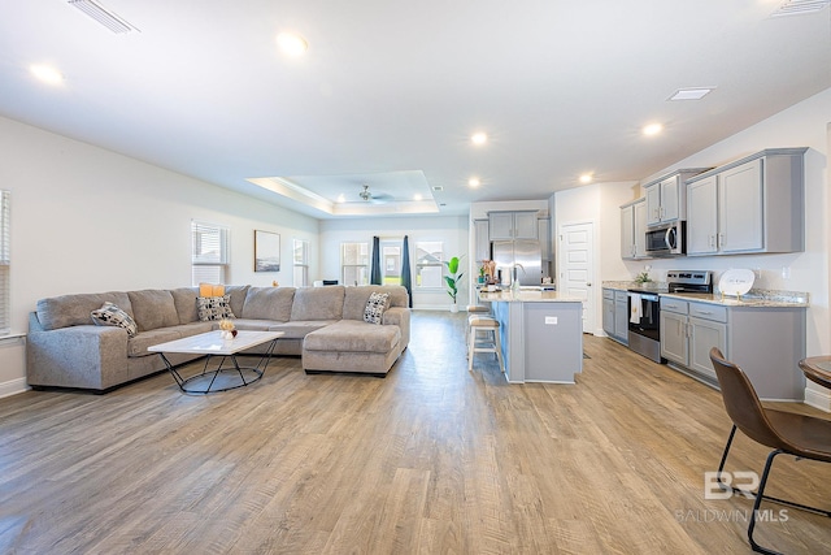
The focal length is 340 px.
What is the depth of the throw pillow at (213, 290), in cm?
472.7
